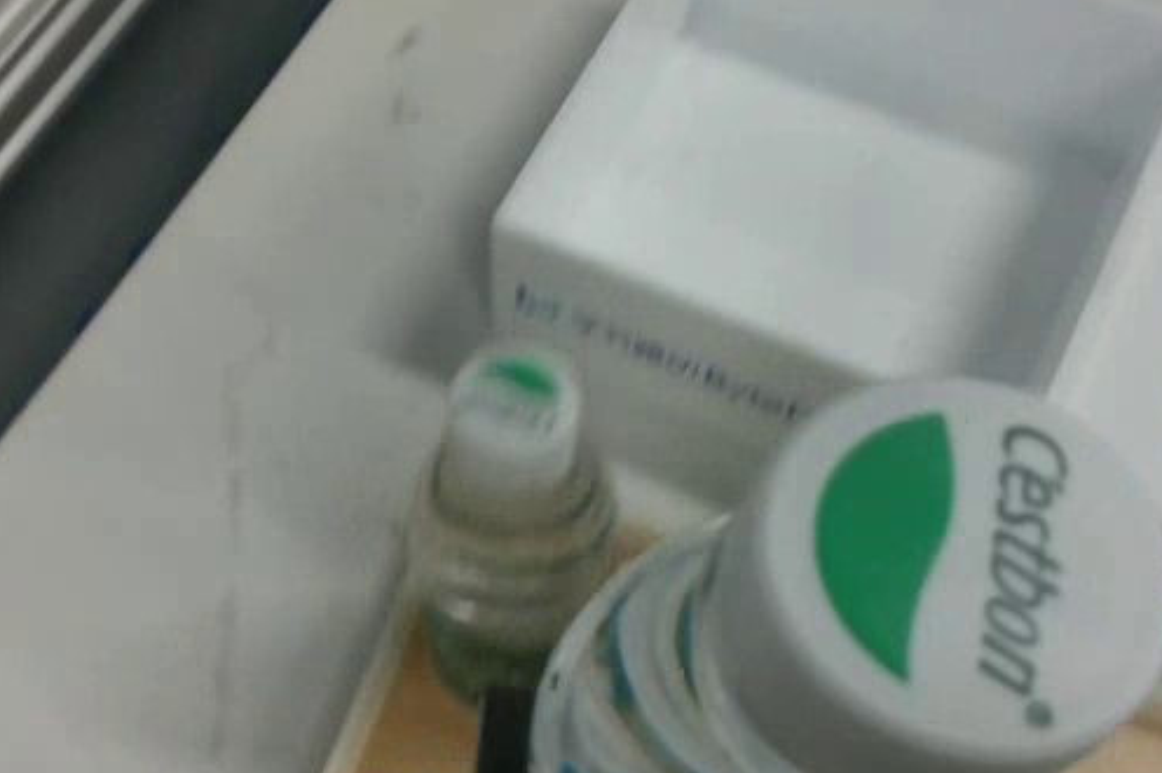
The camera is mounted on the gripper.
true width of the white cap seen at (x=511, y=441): 3.1 centimeters
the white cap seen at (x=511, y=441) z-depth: 33.5 centimeters
